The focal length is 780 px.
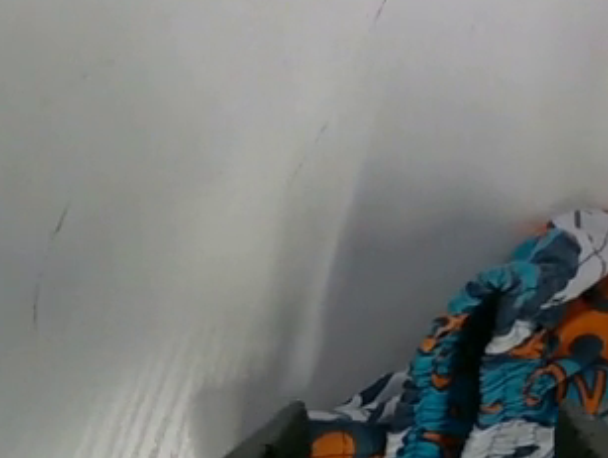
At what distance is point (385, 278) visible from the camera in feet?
0.731

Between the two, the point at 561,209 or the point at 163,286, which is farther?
the point at 561,209

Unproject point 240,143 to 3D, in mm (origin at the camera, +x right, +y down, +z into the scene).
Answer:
(-15, -21, 202)

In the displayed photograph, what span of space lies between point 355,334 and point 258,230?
0.134ft

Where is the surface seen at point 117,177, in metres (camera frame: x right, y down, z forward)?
(-0.041, -0.011, 0.185)

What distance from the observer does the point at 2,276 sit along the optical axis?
0.563 feet

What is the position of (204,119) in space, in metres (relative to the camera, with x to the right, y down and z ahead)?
(-0.023, -0.026, 0.197)

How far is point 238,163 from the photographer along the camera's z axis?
201 millimetres

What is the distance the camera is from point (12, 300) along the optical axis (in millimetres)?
172

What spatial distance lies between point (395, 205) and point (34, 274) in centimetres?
9.9

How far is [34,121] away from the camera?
0.581ft

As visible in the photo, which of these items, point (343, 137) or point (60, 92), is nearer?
point (60, 92)

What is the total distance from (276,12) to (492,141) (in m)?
0.082

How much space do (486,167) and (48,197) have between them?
132 mm

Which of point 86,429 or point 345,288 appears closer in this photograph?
point 86,429

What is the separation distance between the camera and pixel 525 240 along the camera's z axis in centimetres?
24.7

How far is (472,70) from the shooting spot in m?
0.245

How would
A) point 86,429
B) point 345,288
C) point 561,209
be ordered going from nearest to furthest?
point 86,429 < point 345,288 < point 561,209

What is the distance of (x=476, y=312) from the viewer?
185mm

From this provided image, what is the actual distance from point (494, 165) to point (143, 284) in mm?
121

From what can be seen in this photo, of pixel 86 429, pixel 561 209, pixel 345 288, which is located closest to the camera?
pixel 86 429

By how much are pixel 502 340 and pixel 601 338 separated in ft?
0.130

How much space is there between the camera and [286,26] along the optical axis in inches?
8.30
